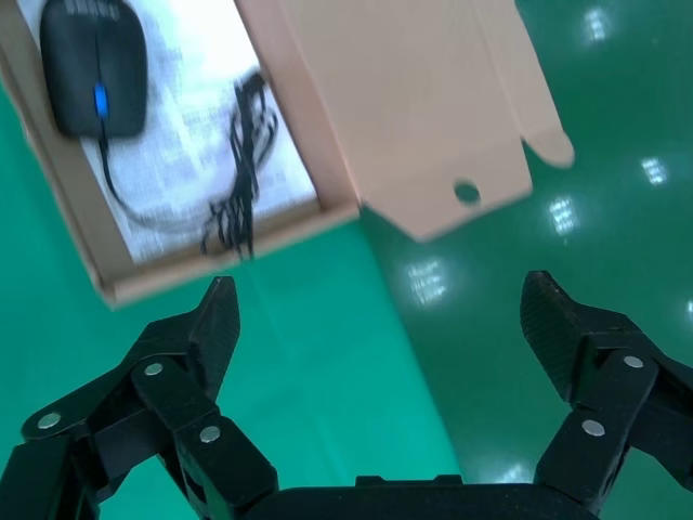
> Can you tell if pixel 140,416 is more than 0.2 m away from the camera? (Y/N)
N
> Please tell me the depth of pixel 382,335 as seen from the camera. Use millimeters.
Roughly 399 mm.
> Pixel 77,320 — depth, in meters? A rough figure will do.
Somewhere near 0.30 m.
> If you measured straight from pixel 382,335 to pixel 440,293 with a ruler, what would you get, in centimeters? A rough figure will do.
roughly 7 cm
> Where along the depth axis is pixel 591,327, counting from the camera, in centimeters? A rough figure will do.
It's roughly 12 cm from the lens.
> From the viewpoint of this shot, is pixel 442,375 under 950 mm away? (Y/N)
Y
